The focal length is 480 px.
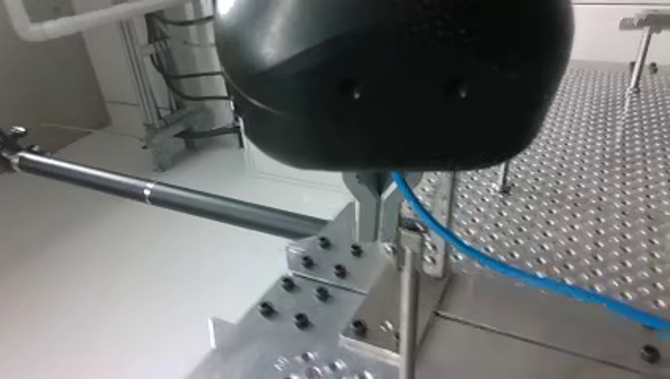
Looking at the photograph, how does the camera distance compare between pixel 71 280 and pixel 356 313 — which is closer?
pixel 356 313

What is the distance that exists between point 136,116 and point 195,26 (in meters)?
0.735

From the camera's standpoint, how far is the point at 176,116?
2159mm

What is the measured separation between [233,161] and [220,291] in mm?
868

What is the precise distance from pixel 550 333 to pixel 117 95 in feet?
8.727

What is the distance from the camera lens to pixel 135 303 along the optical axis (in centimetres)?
142.8

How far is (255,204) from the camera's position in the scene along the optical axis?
1.762 ft

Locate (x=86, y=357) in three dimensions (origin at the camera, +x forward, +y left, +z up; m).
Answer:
(1.263, 0.666, -0.402)

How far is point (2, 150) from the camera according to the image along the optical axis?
68.3 centimetres

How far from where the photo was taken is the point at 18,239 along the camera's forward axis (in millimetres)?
1764

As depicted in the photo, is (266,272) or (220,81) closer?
(266,272)

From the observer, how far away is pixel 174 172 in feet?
6.931

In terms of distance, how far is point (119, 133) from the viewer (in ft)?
8.454

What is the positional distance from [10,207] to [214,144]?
0.880 meters

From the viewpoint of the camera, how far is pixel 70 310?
55.92 inches

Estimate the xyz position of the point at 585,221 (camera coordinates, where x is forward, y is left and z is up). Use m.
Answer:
(0.427, -0.217, -0.015)

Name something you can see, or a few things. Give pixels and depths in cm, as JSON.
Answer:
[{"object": "post", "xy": [408, 308], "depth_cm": 23.2}]

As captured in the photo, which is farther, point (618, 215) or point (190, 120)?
point (190, 120)
